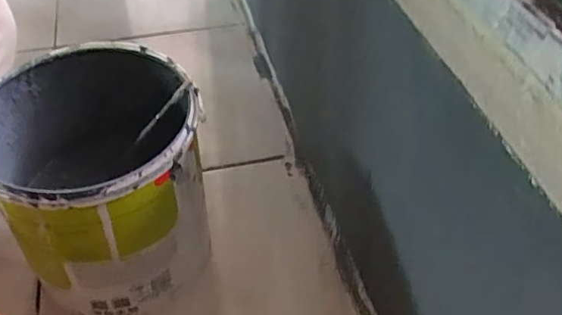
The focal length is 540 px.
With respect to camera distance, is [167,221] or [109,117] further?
[109,117]

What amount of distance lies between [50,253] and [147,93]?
16.6 centimetres

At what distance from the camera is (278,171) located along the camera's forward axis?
26.04 inches

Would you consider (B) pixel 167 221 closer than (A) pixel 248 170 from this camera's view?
Yes

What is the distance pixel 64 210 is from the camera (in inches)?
14.79

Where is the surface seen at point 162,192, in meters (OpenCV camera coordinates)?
(-0.092, 0.027, 0.414)

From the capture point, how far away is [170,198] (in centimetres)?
42.5

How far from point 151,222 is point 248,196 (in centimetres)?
26.7

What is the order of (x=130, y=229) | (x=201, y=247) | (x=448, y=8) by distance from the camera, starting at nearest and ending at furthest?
1. (x=448, y=8)
2. (x=130, y=229)
3. (x=201, y=247)

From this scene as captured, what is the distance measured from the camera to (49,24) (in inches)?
35.15

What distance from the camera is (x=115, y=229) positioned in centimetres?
41.2

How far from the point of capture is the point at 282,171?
662 millimetres

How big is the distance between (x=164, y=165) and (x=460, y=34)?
22.5 centimetres

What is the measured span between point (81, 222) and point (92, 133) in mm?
158

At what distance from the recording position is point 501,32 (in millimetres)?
312

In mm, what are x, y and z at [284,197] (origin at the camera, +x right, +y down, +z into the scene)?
(4, 51, 684)

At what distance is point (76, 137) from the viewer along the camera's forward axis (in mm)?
529

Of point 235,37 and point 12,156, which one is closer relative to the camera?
point 12,156

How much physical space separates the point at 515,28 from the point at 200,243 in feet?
1.145

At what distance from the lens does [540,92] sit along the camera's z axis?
289mm

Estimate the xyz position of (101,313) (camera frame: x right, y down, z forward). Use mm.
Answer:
(-167, 144, 494)

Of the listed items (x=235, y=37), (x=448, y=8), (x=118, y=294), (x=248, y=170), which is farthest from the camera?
(x=235, y=37)

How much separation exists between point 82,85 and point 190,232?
0.562ft
